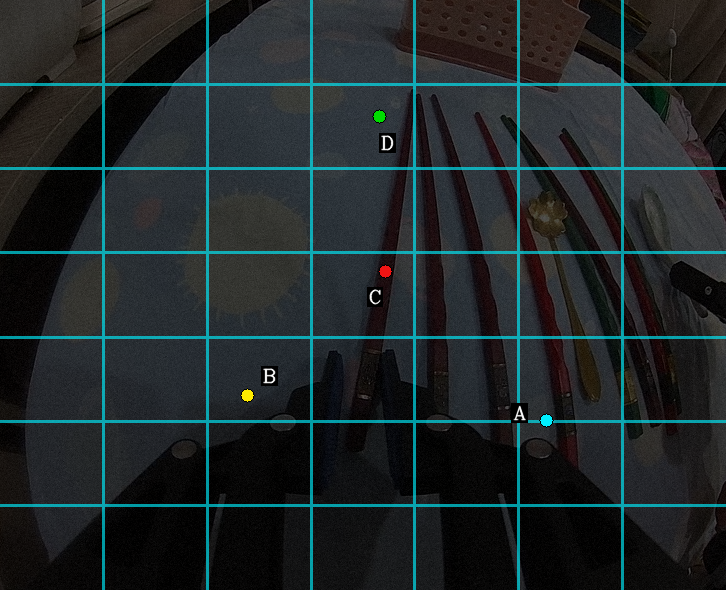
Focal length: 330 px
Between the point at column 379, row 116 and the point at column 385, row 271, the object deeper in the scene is the point at column 379, row 116.
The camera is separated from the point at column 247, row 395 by 118mm.
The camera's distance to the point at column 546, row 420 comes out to 122mm.
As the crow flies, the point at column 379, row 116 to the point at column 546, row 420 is 203mm.
